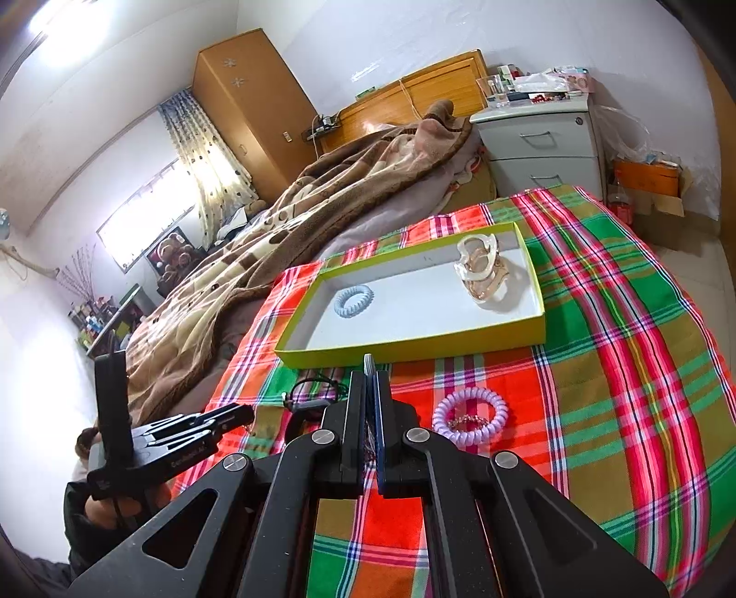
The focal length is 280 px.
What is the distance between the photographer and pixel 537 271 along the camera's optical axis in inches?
9.90

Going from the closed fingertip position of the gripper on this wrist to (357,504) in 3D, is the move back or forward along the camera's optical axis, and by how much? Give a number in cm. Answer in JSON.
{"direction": "forward", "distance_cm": 4.0}

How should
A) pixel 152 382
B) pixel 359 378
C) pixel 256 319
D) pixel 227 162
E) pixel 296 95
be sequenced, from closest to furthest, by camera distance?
pixel 359 378 < pixel 256 319 < pixel 152 382 < pixel 296 95 < pixel 227 162

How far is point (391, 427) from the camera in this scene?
0.269ft

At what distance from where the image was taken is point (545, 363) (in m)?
0.18

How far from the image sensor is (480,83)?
2.068 ft

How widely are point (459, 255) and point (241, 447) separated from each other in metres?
0.34

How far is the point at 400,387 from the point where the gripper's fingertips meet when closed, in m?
0.11

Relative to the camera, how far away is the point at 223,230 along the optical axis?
2.24 meters

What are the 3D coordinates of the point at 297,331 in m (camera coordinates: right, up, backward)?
(-0.086, -0.029, -0.351)

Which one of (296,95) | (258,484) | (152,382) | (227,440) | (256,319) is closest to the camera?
(258,484)

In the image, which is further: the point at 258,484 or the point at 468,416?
the point at 468,416

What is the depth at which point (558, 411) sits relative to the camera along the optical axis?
0.496 feet

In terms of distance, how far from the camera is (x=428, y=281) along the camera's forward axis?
12.71 inches

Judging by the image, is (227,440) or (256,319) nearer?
(227,440)

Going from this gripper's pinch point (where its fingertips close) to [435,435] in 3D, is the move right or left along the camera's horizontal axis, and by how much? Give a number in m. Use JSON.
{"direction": "right", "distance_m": 0.020}

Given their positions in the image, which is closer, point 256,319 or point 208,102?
point 256,319

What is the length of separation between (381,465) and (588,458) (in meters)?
0.15

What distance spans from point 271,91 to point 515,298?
2.30 metres

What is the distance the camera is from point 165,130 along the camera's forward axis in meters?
1.75

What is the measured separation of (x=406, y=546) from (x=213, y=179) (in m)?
2.82

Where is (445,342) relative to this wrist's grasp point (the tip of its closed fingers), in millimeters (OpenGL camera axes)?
(62, 10, -89)

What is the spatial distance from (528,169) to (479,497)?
944 mm

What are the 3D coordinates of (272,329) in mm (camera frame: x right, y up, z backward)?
(-146, -31, -423)

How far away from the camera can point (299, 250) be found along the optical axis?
26.19 inches

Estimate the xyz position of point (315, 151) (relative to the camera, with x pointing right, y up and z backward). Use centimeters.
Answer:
(-39.2, 121.7, -192.9)

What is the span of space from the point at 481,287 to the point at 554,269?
3.44 inches
